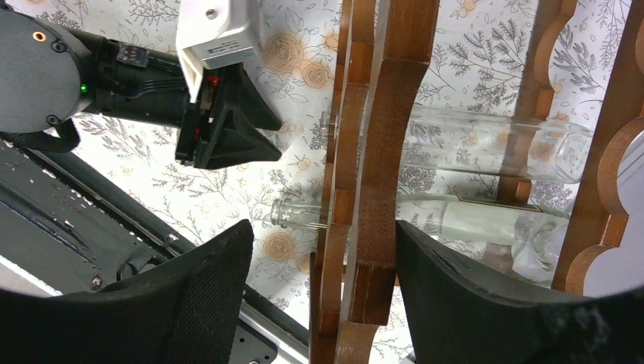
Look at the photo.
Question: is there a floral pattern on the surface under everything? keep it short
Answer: yes, there is

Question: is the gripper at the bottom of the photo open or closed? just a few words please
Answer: it's open

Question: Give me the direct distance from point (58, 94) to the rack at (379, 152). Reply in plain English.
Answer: Approximately 18.7 cm.

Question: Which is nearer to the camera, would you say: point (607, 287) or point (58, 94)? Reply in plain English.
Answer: Point (58, 94) is nearer.

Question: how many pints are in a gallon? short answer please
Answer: 8 pints

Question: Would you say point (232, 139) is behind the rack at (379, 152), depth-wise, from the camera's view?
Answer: Yes.

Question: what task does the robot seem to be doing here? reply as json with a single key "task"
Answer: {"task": "handling bottles on a wooden rack"}

